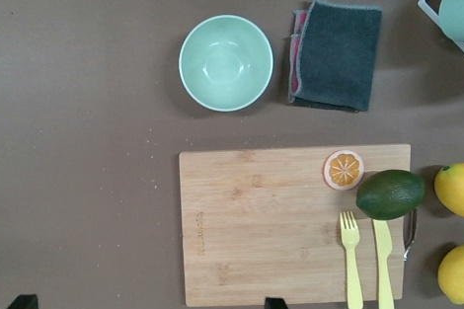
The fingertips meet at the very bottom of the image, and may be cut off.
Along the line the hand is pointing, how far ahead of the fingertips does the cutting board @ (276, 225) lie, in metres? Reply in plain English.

Along the tool axis, the cutting board @ (276, 225) sits beyond the tool tip by 0.389m.

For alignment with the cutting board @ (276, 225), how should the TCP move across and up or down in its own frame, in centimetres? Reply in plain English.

The in-plane displacement from the gripper axis to the cutting board @ (276, 225) amounts to 15.6cm right and 7.1cm down.

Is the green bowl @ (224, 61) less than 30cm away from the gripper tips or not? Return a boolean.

false

